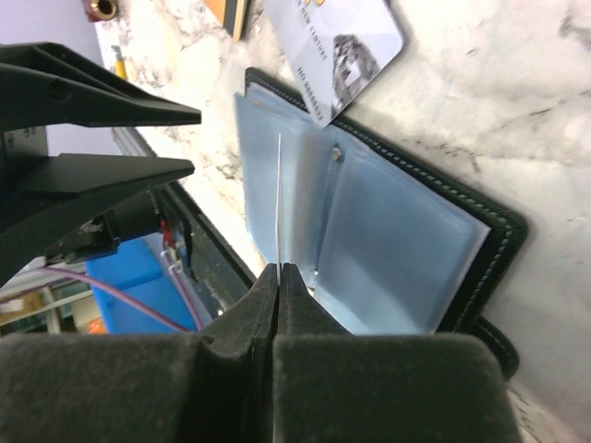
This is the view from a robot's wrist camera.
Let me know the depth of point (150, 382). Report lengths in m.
The depth is 0.031 m.
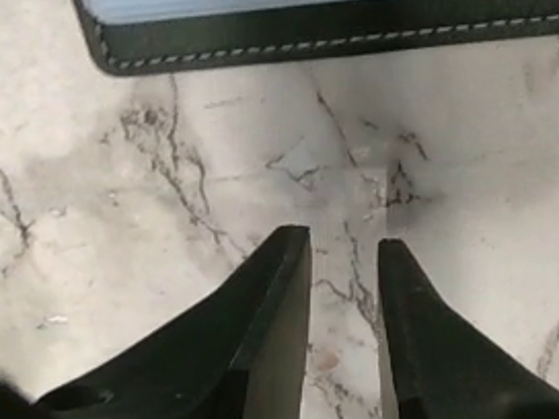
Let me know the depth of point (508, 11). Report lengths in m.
The depth is 0.126 m.
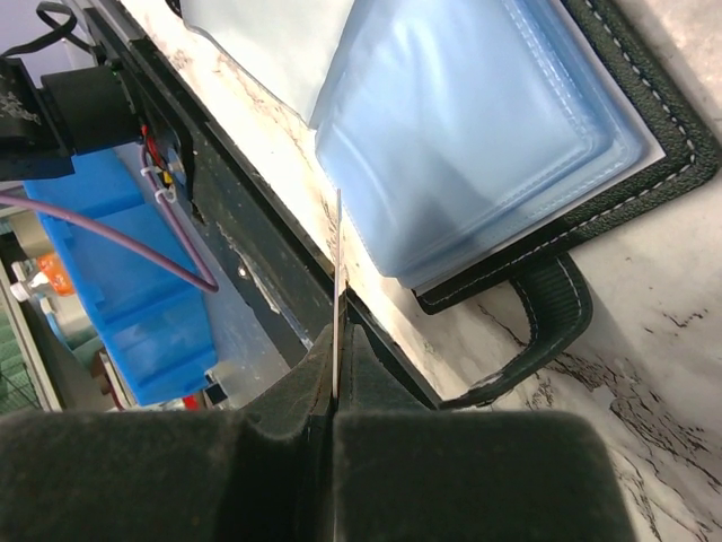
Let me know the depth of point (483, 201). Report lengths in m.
The depth is 0.112 m.
